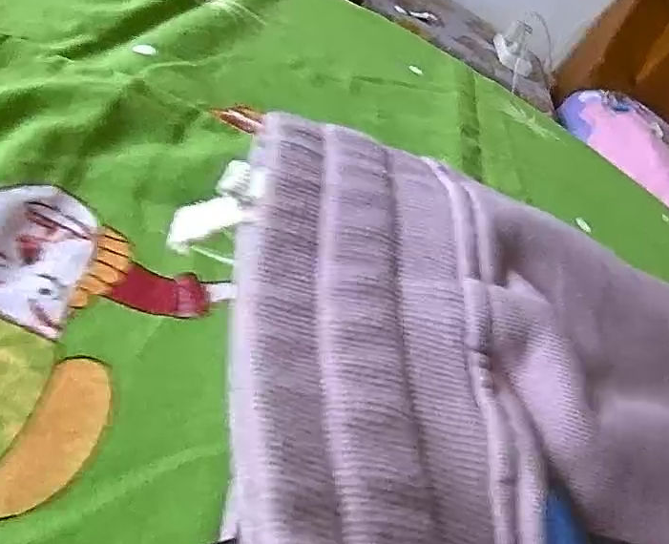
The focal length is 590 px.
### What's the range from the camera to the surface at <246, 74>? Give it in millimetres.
280 millimetres.

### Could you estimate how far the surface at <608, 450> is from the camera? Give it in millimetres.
126 millimetres.

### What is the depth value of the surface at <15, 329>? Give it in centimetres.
14 centimetres.

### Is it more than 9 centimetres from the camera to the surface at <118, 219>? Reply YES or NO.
YES.

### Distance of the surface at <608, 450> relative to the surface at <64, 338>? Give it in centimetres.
14 centimetres.

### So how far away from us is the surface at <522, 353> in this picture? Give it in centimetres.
13 centimetres.

